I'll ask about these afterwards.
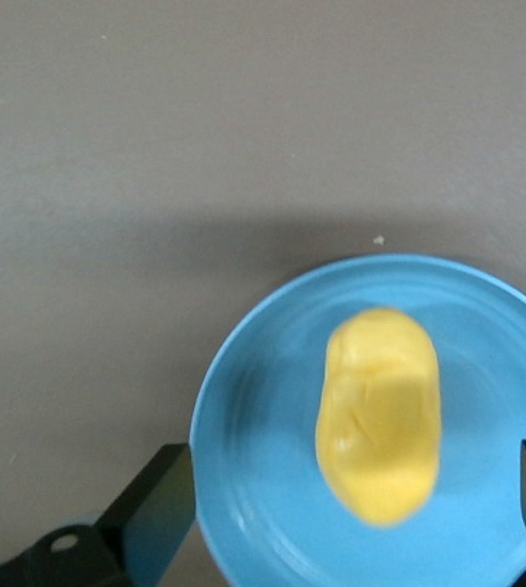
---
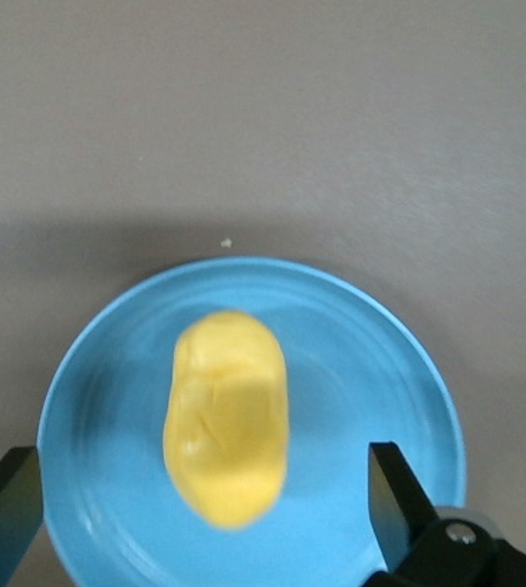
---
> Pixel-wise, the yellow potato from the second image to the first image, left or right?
right
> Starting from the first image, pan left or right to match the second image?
right
